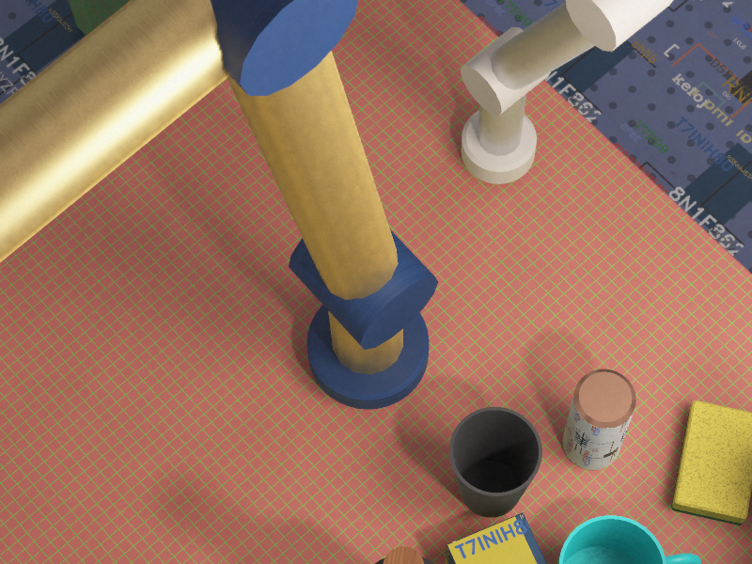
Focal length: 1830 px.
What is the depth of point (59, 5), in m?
2.851
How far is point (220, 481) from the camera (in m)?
1.668
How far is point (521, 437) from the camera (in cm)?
159.5
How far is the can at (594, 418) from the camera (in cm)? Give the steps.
Physical size: about 5.1 cm
Opposite edges: (570, 410), (627, 429)
Size in the image = sqrt((627 - 570)^2 + (429 - 410)^2) = 60 px
Distance from the camera = focal length * physical size / size in the image = 1830 * 5.1 / 60 = 155.6 cm
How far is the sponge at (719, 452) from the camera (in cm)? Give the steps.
Physical size: about 10.3 cm
Opposite edges: (707, 518), (728, 407)
Size in the image = sqrt((728 - 707)^2 + (518 - 407)^2) = 113 px
Distance from the camera = focal length * physical size / size in the image = 1830 * 10.3 / 113 = 166.8 cm
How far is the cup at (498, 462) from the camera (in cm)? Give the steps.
Physical size: about 9.3 cm
Opposite edges: (482, 409), (513, 507)
Size in the image = sqrt((513 - 482)^2 + (507 - 409)^2) = 103 px
Distance from the camera = focal length * physical size / size in the image = 1830 * 9.3 / 103 = 165.2 cm
